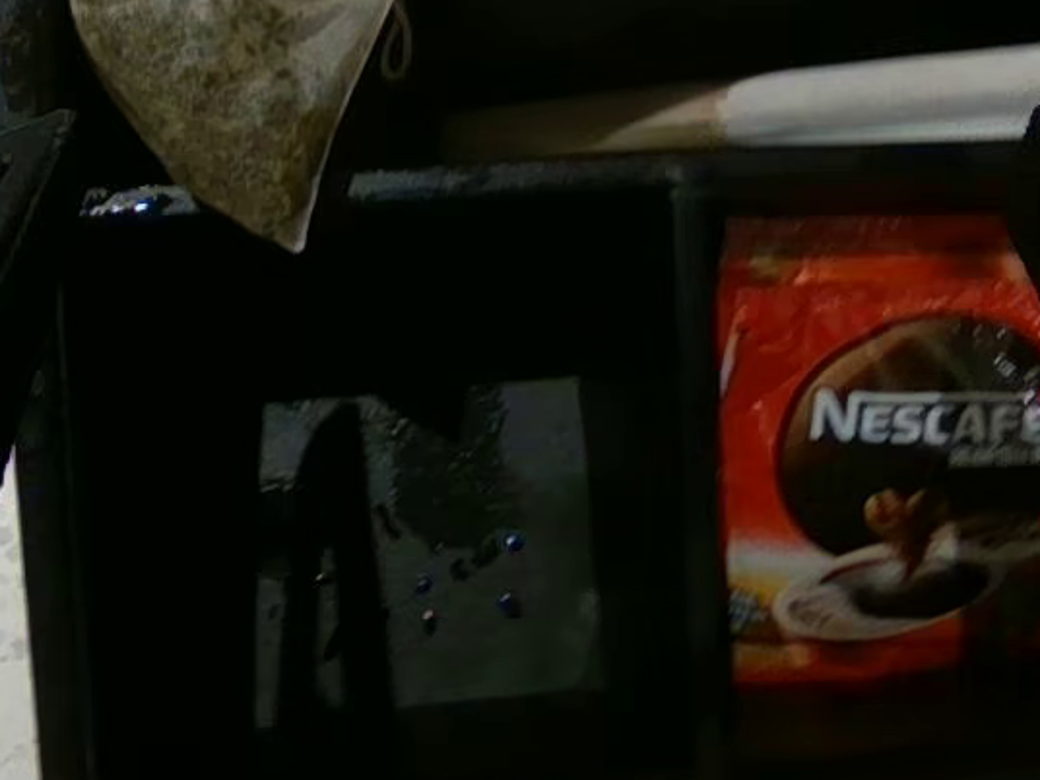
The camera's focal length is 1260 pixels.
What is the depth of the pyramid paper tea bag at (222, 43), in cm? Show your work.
True span ~ 3.2 cm
Endpoints: (69, 0), (357, 82)
Span in pixels = sqrt((357 - 69)**2 + (82 - 0)**2) = 299 px
Depth = focal length * true span / span in pixels = 1260 * 3.2 / 299 = 13.5 cm
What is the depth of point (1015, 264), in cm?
17.4
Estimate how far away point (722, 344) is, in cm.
17.4
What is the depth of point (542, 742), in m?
0.198
